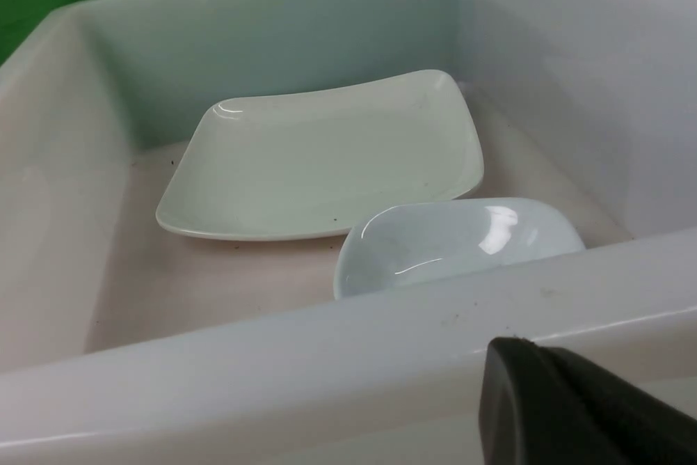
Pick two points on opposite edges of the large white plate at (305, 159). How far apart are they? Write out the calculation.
True size ≈ 23.2 cm
Opposite edges: (169, 184), (477, 138)
Size in pixels = √((477 - 169)² + (184 - 138)²) = 311 px
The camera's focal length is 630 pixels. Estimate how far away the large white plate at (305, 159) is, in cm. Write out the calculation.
Depth = focal length × true size / size in pixels = 630 × 23.2 / 311 = 47.0 cm
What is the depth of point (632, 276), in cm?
14.5
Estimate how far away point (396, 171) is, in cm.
47.2
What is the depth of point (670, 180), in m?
0.327
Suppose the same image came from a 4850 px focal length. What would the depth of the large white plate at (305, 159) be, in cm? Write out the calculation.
Depth = focal length × true size / size in pixels = 4850 × 23.2 / 311 = 361.8 cm
